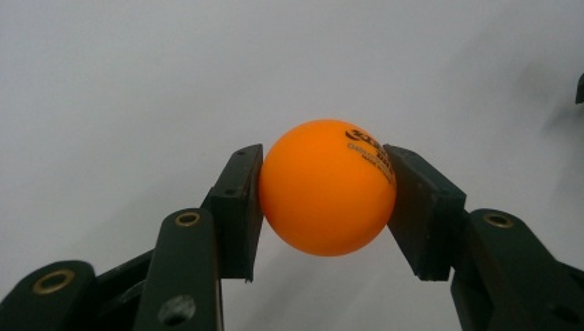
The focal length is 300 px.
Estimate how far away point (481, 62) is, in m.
0.25
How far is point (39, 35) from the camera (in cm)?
20.6
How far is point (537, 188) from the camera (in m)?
0.19
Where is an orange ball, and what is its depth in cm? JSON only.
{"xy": [327, 177], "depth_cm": 7.9}
